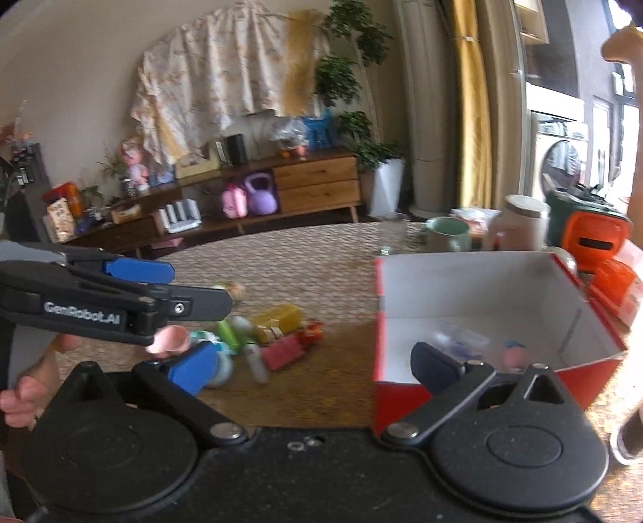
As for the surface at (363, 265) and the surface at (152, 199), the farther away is the surface at (152, 199).
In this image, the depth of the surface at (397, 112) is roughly 1.673 meters.
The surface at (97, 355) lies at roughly 0.430 meters from the camera.
